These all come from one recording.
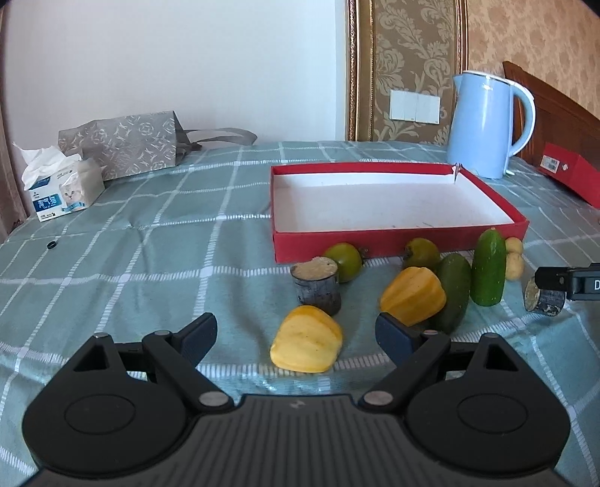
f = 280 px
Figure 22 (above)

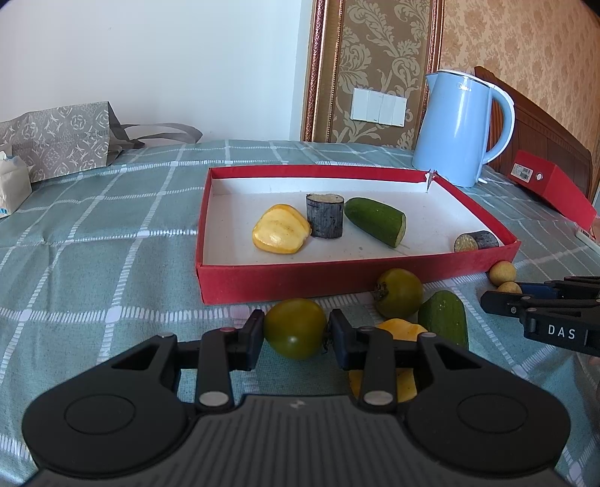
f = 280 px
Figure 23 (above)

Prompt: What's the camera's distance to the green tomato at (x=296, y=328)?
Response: 13.4 centimeters

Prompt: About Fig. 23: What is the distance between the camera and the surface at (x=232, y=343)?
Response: 10.1 centimeters

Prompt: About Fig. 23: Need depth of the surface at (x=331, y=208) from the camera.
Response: 24.7 centimeters

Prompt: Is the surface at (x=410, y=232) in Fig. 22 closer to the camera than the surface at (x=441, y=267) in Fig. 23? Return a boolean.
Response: False

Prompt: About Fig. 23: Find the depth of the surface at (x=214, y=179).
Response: 31.5 centimeters

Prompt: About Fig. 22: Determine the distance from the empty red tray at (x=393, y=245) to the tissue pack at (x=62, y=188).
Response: 52.6 centimeters

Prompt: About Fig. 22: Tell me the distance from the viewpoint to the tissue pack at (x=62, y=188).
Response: 35.6 centimeters

